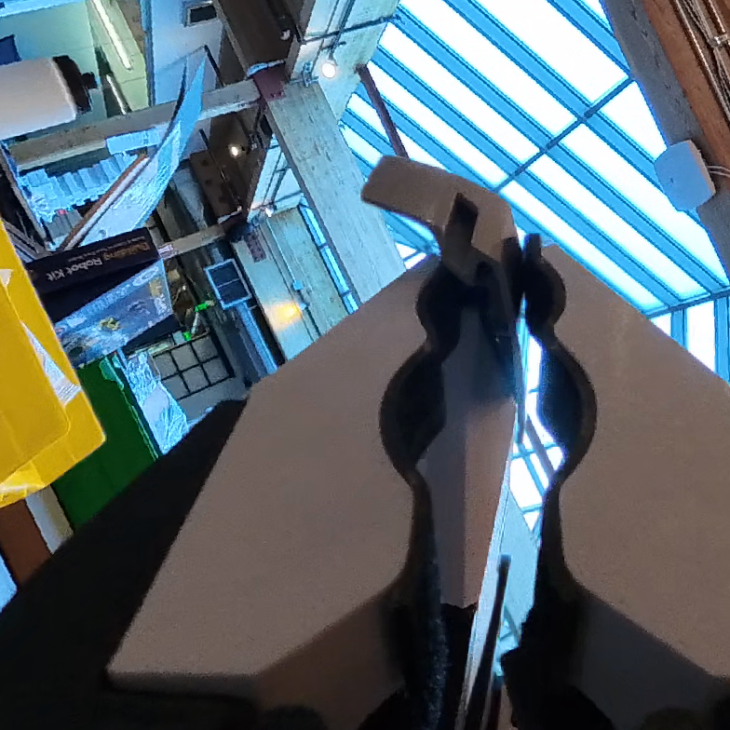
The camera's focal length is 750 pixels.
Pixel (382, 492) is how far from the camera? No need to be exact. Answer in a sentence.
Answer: The camera is separated from pixel (382, 492) by 8 cm.
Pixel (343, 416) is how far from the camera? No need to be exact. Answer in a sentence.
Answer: The camera is separated from pixel (343, 416) by 9 cm.
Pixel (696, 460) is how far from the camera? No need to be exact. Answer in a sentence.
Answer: The camera is separated from pixel (696, 460) by 8 cm.
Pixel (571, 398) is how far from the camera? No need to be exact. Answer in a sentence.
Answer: The camera is separated from pixel (571, 398) by 10 cm.
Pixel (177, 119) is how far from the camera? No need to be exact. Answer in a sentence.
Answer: The camera is separated from pixel (177, 119) by 135 cm.
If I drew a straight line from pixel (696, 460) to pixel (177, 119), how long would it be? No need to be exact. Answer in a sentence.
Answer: Measured point to point, pixel (696, 460) and pixel (177, 119) are 139 cm apart.
